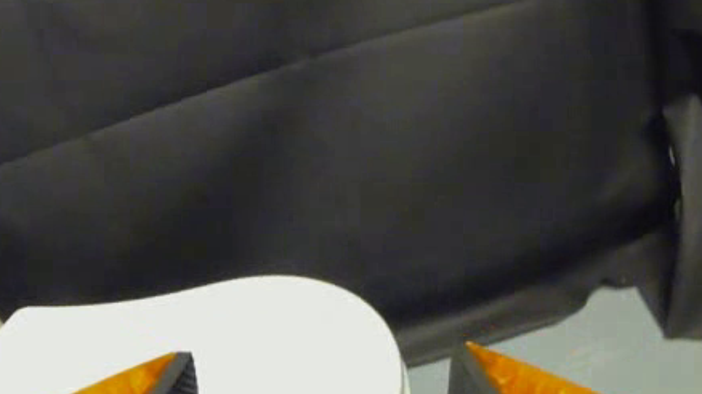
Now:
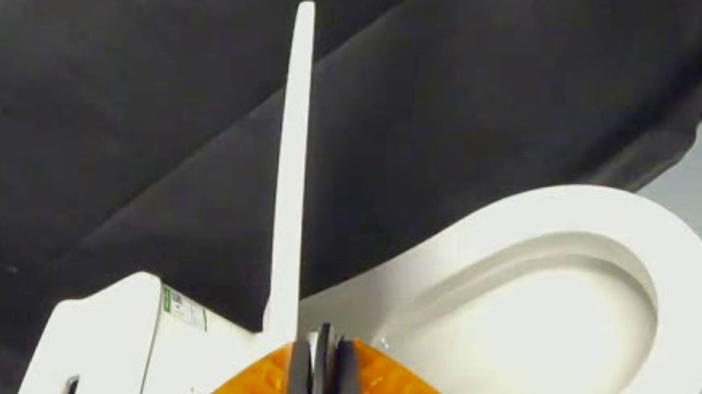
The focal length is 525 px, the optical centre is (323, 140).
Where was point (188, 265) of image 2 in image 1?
[5, 253]
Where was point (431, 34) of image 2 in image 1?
[286, 105]
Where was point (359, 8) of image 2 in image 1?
[227, 64]
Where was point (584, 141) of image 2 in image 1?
[448, 276]
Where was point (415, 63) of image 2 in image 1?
[260, 130]
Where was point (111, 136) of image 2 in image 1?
out of view
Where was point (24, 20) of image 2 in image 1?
out of view
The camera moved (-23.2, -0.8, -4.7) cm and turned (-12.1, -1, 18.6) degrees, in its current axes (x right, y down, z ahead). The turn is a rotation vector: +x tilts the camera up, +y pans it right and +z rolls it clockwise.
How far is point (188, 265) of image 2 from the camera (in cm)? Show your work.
Match in image 1: (5, 253)
Lens distortion: too large to triangulate
Depth ≈ 81.8 cm
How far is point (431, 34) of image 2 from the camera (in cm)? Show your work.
Match in image 1: (286, 105)
Lens distortion: too large to triangulate
Depth ≈ 72.9 cm
